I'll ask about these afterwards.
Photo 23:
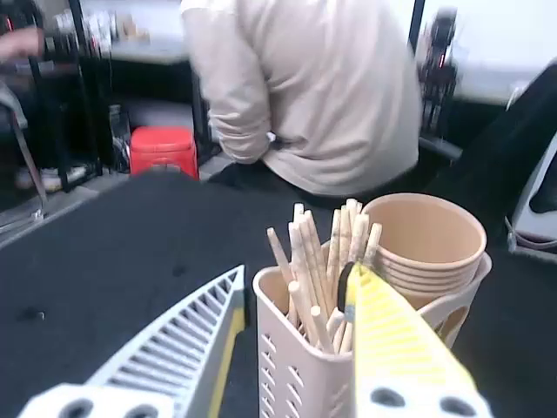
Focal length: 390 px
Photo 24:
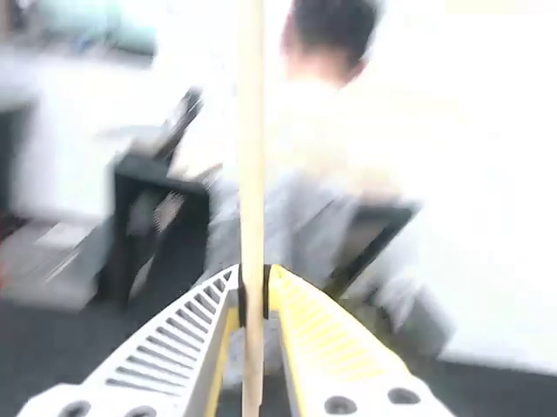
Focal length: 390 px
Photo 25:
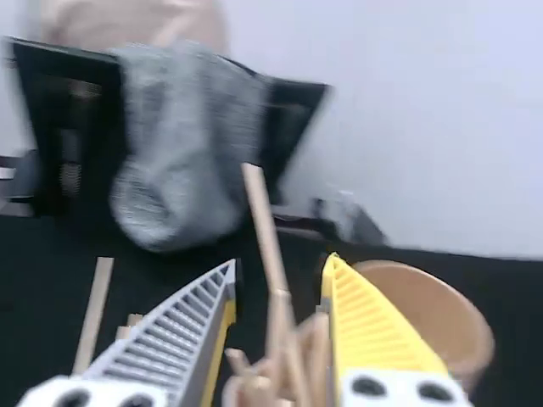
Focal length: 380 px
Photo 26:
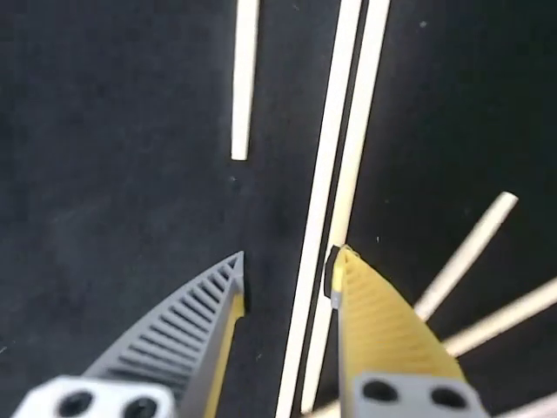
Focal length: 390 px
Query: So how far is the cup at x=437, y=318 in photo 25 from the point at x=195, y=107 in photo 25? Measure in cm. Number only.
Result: 33.1
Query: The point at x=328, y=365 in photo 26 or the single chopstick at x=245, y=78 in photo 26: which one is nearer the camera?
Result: single chopstick at x=245, y=78 in photo 26
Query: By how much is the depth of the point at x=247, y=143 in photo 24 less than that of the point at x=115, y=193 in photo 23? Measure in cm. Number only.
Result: 53.1
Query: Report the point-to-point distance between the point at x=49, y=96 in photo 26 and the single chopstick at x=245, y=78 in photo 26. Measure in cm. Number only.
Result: 6.7
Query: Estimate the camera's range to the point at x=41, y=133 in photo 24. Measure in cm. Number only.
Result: 184.2
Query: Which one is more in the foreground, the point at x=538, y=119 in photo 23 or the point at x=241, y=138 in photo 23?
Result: point at x=538, y=119 in photo 23
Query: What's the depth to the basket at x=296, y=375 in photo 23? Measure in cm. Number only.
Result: 21.8
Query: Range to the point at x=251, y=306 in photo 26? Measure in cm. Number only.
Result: 15.1
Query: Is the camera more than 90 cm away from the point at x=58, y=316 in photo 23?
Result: no
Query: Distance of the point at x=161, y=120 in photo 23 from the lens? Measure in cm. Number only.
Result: 212.1
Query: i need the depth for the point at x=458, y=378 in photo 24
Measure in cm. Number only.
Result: 54.7
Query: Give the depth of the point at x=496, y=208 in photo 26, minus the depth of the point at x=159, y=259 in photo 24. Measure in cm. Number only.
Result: -46.7
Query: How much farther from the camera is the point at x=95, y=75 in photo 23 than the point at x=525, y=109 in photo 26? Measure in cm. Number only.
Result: 187.2
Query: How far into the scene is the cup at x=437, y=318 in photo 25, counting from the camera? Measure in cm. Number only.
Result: 24.4
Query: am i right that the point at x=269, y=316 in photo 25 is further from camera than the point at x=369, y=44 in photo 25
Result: no
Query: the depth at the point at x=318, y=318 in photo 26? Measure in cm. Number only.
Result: 15.2
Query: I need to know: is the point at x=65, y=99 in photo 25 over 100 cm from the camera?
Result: no
